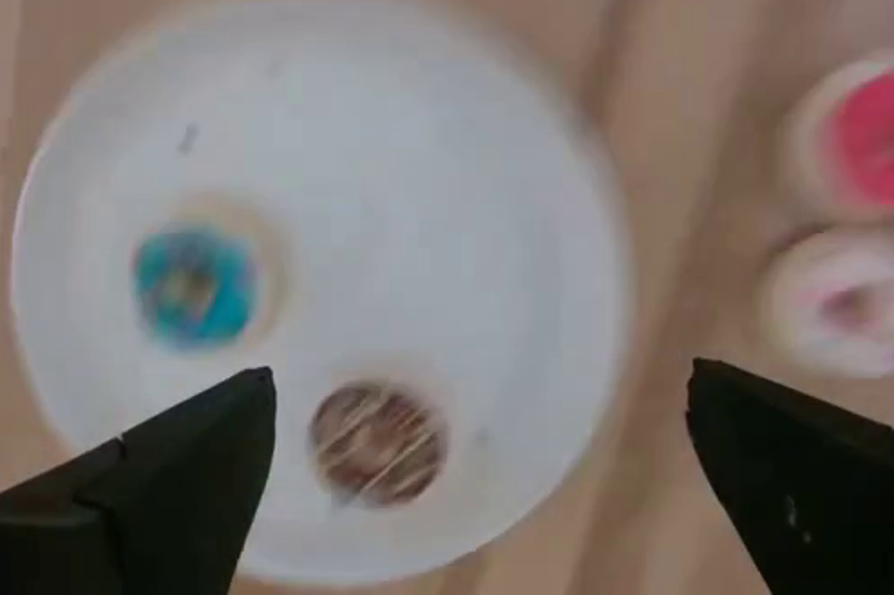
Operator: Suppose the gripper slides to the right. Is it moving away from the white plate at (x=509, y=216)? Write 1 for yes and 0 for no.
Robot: 0
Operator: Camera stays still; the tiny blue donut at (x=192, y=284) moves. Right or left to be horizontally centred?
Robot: right
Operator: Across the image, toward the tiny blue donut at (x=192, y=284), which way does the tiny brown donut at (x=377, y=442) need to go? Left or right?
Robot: left
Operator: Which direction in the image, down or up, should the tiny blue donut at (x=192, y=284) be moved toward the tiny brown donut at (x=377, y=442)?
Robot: down
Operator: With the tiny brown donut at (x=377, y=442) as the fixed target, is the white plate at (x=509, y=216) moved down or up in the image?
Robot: down
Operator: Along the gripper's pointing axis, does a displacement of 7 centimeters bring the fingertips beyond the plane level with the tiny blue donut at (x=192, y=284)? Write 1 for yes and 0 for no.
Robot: 0
